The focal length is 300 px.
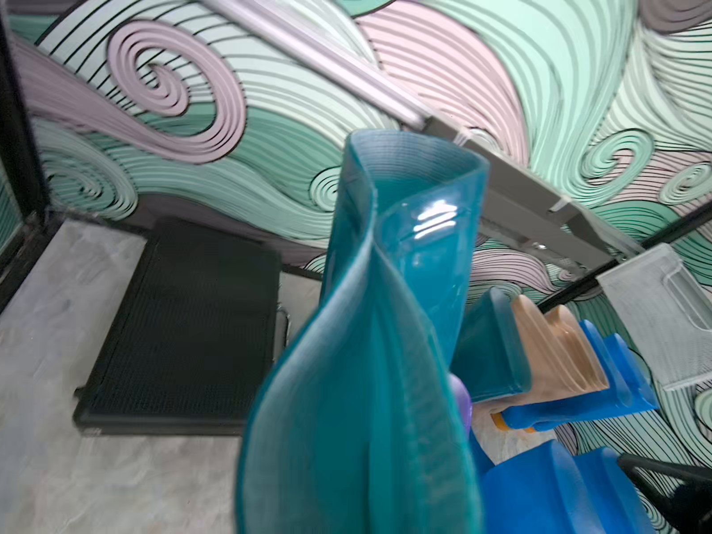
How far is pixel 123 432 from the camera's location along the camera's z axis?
35.8 centimetres

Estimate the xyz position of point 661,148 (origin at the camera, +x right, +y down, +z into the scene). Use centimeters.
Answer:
(56.9, -20.6, 53.2)

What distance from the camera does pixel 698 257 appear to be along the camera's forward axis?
0.652m

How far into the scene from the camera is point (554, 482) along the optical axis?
72mm

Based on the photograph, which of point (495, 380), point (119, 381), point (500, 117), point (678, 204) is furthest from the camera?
point (678, 204)

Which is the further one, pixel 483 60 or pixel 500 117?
pixel 500 117

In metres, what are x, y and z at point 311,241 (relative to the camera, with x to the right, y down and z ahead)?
(-0.093, -0.048, 0.644)

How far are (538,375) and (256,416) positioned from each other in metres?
0.559

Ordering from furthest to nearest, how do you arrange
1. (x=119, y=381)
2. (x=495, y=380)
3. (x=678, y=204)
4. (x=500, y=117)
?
(x=678, y=204)
(x=500, y=117)
(x=495, y=380)
(x=119, y=381)

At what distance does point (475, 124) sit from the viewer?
0.475 m

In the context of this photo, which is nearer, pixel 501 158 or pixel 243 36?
pixel 243 36

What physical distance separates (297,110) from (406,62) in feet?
0.545

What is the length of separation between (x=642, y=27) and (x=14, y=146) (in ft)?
2.807

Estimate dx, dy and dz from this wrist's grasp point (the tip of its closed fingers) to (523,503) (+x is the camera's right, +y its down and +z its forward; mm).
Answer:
(135, 131, 144)

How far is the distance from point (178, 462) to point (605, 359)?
2.347 ft

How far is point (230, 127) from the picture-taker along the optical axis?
0.457 metres

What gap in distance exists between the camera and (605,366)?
52.8cm

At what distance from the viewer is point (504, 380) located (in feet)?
1.304

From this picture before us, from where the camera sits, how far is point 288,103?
0.440 meters

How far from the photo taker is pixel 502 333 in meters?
0.424

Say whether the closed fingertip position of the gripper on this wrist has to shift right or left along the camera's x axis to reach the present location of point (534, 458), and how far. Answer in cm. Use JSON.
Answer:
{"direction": "right", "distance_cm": 4.6}

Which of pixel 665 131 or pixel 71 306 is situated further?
pixel 665 131

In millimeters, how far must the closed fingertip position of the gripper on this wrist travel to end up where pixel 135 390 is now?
384

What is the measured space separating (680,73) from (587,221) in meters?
0.236

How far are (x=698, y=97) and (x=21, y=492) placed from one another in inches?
40.48

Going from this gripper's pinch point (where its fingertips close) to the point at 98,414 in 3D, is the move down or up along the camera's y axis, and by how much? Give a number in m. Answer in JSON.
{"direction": "down", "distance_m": 0.098}

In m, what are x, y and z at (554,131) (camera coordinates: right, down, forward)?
(0.337, -0.213, 0.493)
